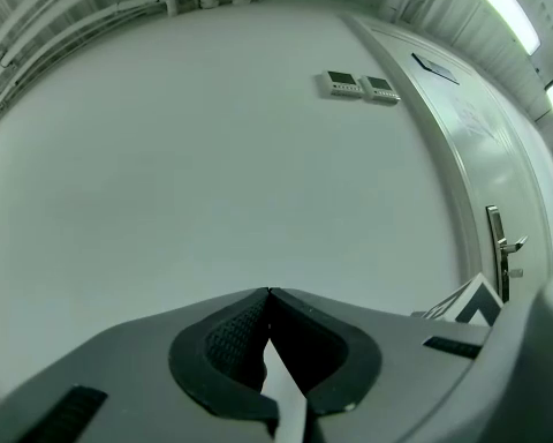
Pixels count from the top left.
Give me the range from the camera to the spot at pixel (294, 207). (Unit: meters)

Approximately 0.265 m.

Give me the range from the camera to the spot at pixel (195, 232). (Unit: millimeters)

Roughly 244 mm.

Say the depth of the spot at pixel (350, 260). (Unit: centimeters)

Depth: 25.5 cm.

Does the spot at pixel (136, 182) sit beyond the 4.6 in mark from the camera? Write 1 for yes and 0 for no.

1

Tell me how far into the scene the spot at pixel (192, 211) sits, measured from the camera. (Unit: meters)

Looks like 0.250 m.

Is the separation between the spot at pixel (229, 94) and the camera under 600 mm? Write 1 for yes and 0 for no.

1

